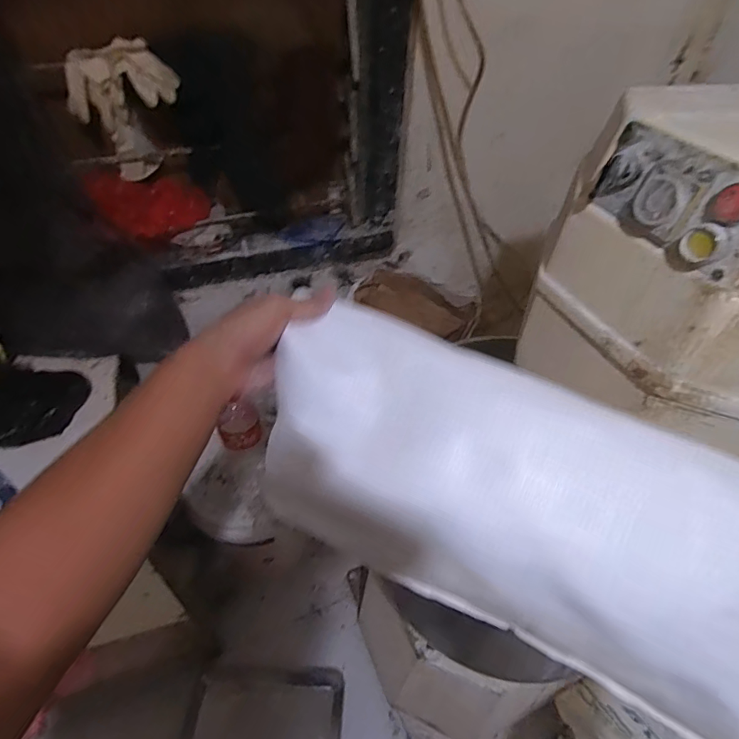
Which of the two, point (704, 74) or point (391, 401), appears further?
point (704, 74)

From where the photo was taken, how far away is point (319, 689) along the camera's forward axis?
1.03 metres

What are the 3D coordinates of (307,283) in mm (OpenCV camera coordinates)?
(-136, -189, 1018)

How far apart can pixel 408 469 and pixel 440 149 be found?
80.1 cm

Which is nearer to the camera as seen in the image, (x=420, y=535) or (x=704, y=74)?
(x=420, y=535)

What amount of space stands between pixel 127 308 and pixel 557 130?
97.4 cm

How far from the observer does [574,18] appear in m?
0.86

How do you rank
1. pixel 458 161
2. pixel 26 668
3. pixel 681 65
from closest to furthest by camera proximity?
pixel 26 668
pixel 458 161
pixel 681 65

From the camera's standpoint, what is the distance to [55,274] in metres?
0.78

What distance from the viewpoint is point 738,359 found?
379 mm

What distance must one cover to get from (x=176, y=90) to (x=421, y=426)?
69.5 cm

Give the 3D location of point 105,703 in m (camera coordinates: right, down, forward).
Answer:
(-0.580, 0.733, 1.014)

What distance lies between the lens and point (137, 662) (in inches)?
40.43

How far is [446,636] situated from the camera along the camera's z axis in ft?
2.50

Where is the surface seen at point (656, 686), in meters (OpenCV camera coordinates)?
(0.185, 0.204, 0.298)

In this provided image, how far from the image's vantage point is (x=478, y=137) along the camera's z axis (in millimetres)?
942

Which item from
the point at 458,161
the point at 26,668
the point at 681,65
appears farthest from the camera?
the point at 681,65

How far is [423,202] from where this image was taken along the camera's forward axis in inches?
39.17

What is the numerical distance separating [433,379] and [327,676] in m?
1.00

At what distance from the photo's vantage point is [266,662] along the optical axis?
119.6 centimetres

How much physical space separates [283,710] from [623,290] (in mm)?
1085

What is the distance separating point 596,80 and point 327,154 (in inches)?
23.08

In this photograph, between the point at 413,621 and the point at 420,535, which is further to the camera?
the point at 413,621
